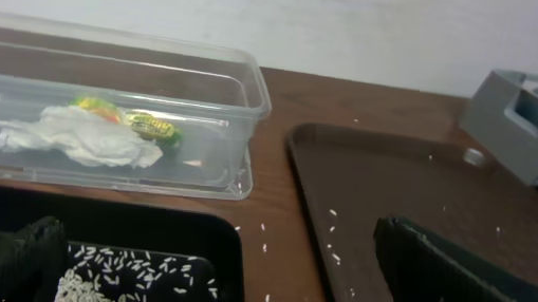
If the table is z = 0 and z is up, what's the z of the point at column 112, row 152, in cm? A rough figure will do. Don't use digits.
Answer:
Three centimetres.
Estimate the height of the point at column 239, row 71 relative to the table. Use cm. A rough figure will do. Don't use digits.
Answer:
Nine centimetres.
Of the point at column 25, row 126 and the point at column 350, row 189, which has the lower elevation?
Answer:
The point at column 350, row 189.
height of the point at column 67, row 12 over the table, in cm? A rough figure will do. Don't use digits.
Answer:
Four centimetres.
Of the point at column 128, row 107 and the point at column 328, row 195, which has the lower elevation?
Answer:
The point at column 328, row 195.
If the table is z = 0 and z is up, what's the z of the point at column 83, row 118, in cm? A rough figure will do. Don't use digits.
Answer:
Six centimetres.
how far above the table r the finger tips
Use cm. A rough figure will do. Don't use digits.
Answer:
Seventeen centimetres.
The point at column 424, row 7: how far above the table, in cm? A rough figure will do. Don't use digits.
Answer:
Fifteen centimetres.
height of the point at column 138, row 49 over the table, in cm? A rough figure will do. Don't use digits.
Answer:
Nine centimetres.
